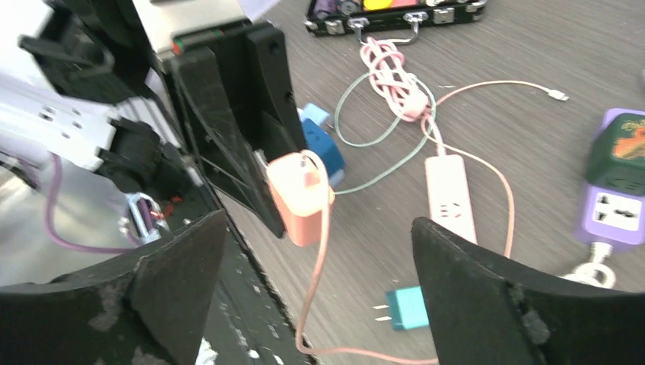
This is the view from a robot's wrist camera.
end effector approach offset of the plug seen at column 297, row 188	3.6 cm
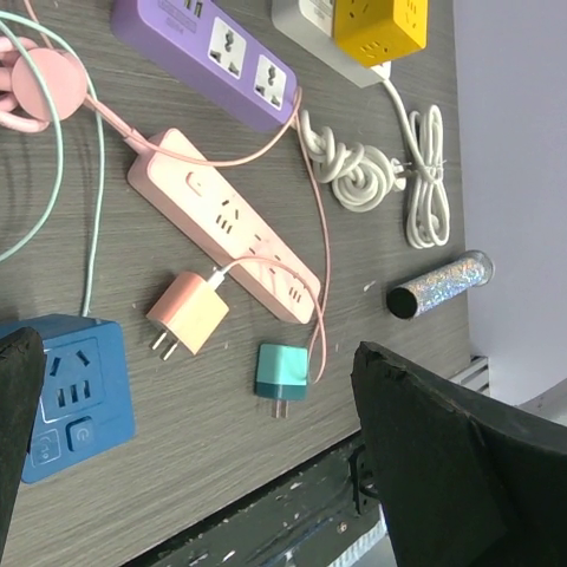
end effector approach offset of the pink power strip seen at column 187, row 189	19.2 cm
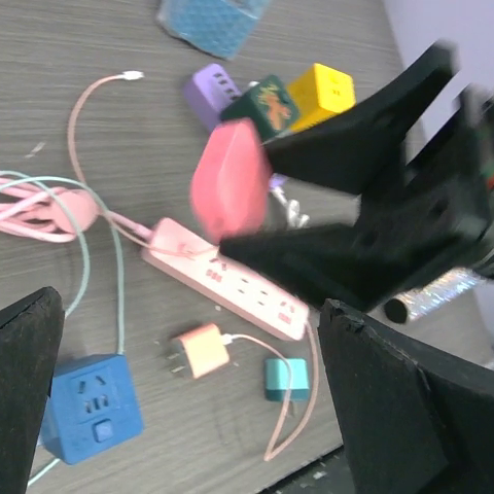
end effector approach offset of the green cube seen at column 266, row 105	32.6 cm
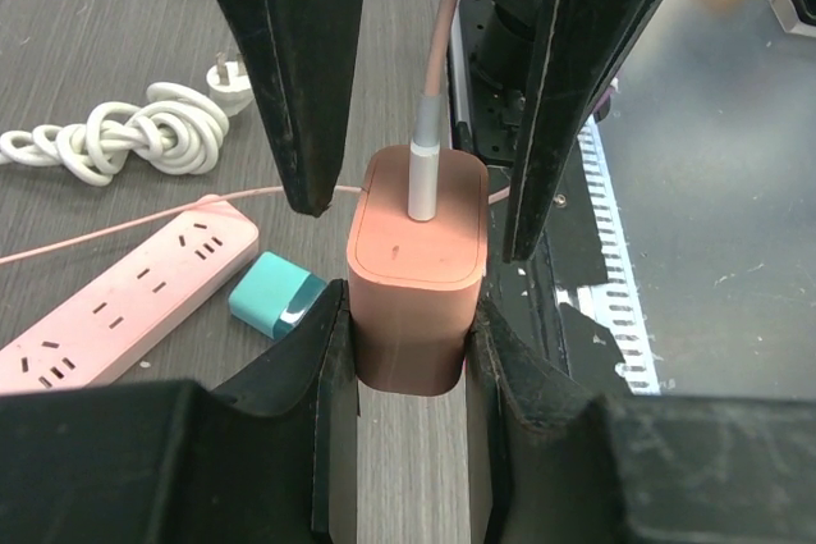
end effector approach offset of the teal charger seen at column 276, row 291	10.3 cm
